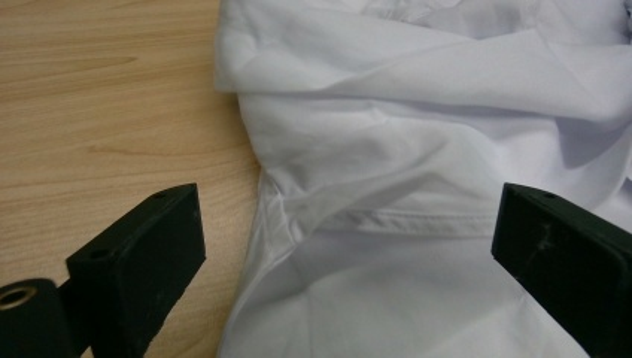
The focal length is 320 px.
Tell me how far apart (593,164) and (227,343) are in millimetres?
198

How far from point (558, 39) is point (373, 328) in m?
0.233

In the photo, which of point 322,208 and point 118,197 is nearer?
point 322,208

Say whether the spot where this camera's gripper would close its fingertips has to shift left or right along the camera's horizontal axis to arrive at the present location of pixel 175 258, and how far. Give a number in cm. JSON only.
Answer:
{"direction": "left", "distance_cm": 4.3}

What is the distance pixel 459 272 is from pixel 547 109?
0.080 meters

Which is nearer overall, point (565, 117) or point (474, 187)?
point (474, 187)

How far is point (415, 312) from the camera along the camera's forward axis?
0.131 metres

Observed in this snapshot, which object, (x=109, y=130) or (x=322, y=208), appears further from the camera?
(x=109, y=130)

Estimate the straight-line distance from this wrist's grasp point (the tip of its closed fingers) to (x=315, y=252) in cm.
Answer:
3.3

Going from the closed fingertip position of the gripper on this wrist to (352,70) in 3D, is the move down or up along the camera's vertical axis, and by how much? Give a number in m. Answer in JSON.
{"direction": "up", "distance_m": 0.051}

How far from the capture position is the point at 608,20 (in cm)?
25.5

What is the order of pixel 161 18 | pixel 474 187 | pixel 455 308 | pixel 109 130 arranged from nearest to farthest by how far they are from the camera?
pixel 474 187 < pixel 455 308 < pixel 109 130 < pixel 161 18

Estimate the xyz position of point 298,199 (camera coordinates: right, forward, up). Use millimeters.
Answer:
(-7, 125, -8)

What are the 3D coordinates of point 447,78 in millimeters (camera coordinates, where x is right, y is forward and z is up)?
(53, 130, 41)

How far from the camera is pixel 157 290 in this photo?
7.0 centimetres

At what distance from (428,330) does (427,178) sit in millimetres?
64

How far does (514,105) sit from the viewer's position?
13.5 cm

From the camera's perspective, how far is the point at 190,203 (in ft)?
0.273

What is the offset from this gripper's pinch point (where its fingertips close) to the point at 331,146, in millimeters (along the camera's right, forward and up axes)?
(-4, 8, 20)

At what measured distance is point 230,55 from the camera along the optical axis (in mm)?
140

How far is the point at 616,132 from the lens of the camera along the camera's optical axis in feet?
0.504

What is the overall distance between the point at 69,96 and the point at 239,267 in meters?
0.125

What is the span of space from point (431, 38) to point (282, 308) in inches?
5.01

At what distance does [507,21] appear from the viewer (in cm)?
14.6

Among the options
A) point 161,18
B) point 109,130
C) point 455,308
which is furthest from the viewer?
point 161,18

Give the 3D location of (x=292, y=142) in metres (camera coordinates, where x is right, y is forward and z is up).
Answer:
(-0.009, 0.127, 0.015)

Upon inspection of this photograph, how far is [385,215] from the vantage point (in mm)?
111
